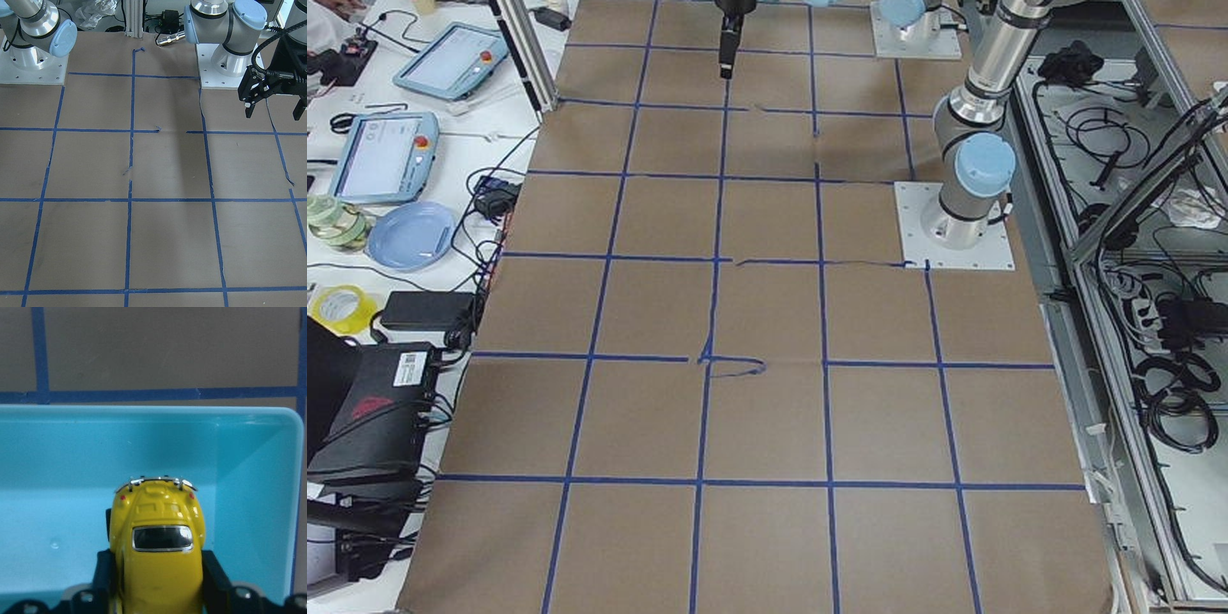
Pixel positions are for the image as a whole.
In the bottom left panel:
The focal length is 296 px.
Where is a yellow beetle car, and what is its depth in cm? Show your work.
Location: (158, 556)
Opposite edges: (109, 545), (203, 545)
Size in the image = 203 - 109 = 94 px
Physical size: about 4.6 cm
Depth = focal length * physical size / size in the image = 296 * 4.6 / 94 = 14.5 cm
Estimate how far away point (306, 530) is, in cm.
30.2
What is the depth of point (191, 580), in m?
0.132
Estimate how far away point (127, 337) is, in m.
0.254
